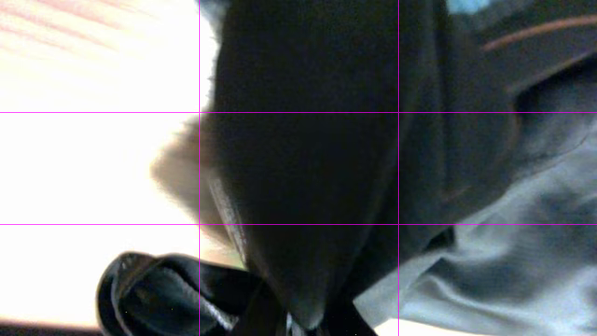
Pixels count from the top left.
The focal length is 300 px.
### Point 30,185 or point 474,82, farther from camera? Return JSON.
{"answer": "point 30,185"}

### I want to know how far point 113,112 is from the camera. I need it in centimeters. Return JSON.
{"answer_cm": 10.7}

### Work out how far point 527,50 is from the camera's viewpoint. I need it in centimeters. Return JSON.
{"answer_cm": 9.1}

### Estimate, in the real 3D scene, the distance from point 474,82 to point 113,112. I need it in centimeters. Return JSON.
{"answer_cm": 12.3}

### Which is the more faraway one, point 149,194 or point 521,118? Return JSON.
{"answer": "point 149,194"}

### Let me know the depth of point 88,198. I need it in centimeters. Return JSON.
{"answer_cm": 13.8}

